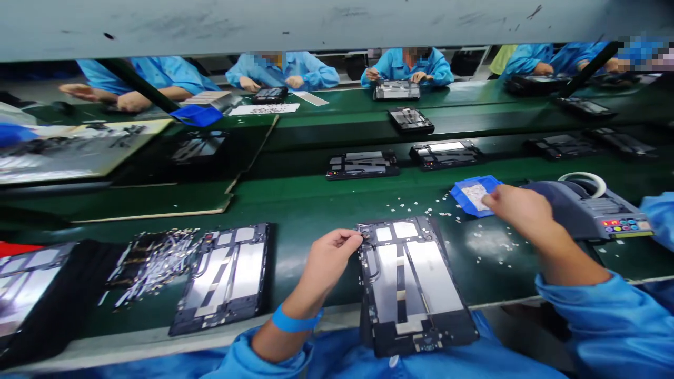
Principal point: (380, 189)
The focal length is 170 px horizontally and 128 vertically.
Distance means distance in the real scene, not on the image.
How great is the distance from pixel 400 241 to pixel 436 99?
112.0 centimetres

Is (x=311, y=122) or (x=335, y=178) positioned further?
(x=311, y=122)

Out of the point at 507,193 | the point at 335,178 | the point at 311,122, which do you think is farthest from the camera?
the point at 311,122

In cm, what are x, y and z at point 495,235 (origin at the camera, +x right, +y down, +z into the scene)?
(30.6, 16.1, 44.4)

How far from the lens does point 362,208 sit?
0.486 m

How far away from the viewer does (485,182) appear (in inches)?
20.94

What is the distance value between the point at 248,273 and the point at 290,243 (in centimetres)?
10.5

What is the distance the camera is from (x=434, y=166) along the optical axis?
58.3cm

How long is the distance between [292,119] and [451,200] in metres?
0.867

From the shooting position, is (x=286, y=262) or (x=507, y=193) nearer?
(x=507, y=193)

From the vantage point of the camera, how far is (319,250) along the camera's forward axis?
10.74 inches

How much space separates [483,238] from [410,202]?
22.5 centimetres

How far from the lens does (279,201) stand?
509 mm

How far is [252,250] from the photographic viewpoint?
1.302 feet

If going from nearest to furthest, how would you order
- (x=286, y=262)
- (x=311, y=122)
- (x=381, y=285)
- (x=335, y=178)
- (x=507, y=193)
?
1. (x=381, y=285)
2. (x=507, y=193)
3. (x=286, y=262)
4. (x=335, y=178)
5. (x=311, y=122)

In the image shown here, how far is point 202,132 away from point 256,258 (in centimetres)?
67.6

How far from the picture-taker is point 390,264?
303 mm

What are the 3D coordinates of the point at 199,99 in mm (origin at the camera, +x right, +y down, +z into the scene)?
(-885, -581, 813)

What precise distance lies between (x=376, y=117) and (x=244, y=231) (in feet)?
2.644

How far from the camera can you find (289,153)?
75.4 cm

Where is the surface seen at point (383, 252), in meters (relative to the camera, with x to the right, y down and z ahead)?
(0.005, 0.157, 0.315)

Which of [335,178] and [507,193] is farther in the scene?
[335,178]

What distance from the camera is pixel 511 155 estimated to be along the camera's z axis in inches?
25.00
